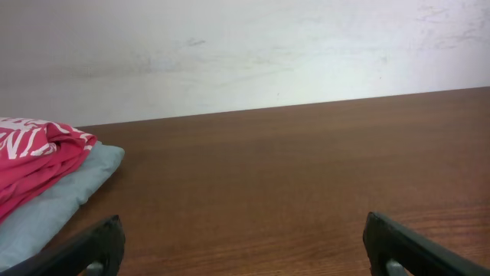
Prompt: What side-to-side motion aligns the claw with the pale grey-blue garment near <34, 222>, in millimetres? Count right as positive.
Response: -245

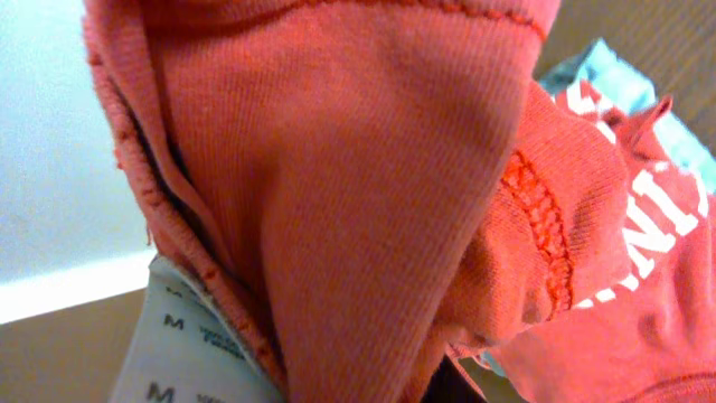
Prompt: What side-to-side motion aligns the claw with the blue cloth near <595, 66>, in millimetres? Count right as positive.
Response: +165

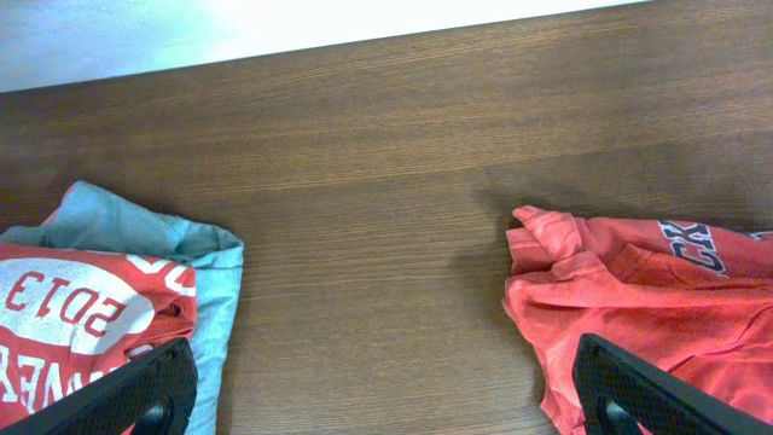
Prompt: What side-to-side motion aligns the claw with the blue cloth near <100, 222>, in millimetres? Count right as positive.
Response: -266

